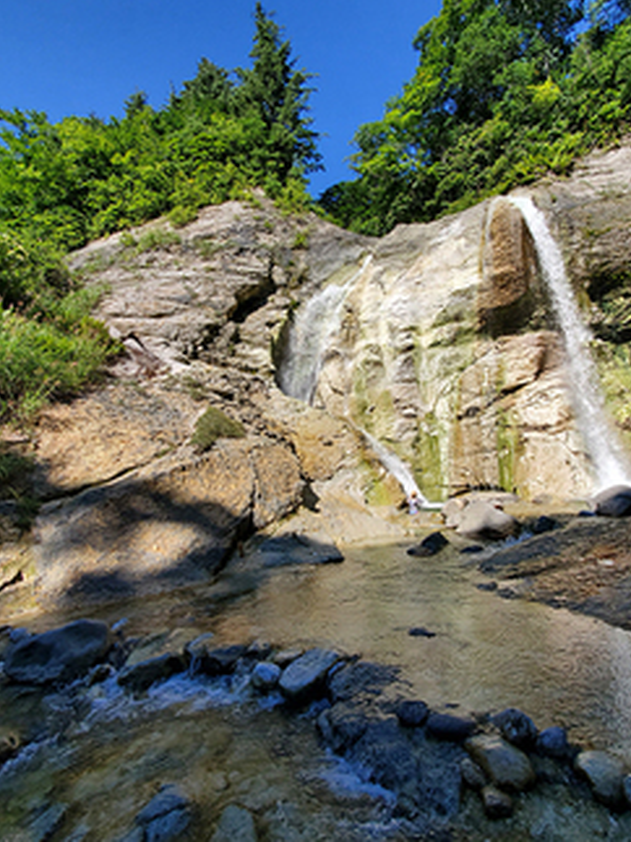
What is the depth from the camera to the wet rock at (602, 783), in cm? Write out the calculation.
Edge pixels: (581, 751), (621, 806)
Real size across the line of sight ≈ 25.7 cm
Apparent size = sqrt((621 - 581)^2 + (806 - 751)^2) = 68 px
Focal length ≈ 430 px
Distance = focal length * real size / apparent size = 430 * 25.7 / 68 = 162.5 cm
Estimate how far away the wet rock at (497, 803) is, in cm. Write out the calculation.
Edge pixels: (494, 785), (494, 819)
Real size across the line of sight ≈ 12.4 cm
Apparent size = 819 - 785 = 34 px
Distance = focal length * real size / apparent size = 430 * 12.4 / 34 = 156.8 cm
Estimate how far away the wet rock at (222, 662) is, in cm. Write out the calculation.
Edge pixels: (198, 661), (245, 655)
Real size across the line of sight ≈ 32.7 cm
Apparent size = sqrt((245 - 198)^2 + (661 - 655)^2) = 47 px
Distance = focal length * real size / apparent size = 430 * 32.7 / 47 = 299.2 cm
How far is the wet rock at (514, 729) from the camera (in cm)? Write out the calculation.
Edge pixels: (493, 715), (534, 746)
Real size across the line of sight ≈ 22.6 cm
Apparent size = sqrt((534 - 493)^2 + (746 - 715)^2) = 51 px
Distance = focal length * real size / apparent size = 430 * 22.6 / 51 = 190.5 cm
